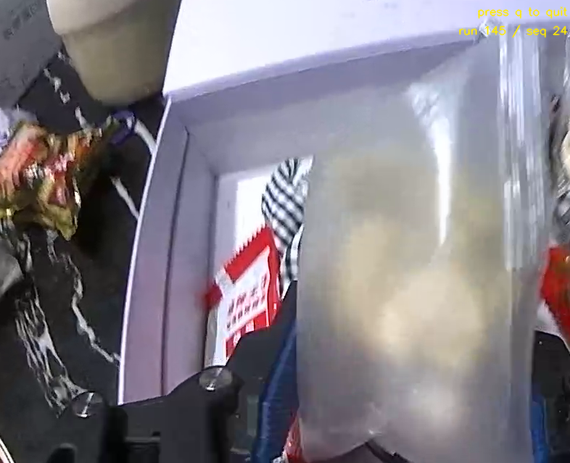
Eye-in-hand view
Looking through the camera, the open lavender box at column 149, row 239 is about 15.6 centimeters away.
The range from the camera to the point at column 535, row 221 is 6.6 centimeters.
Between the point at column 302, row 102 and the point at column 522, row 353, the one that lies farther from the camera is the point at column 302, row 102.
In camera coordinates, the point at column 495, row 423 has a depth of 7.7 centimeters.
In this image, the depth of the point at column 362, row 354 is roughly 9.7 centimeters.
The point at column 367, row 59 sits 18.2 centimeters from the camera.
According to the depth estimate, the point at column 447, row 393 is 8.5 centimeters from the camera.
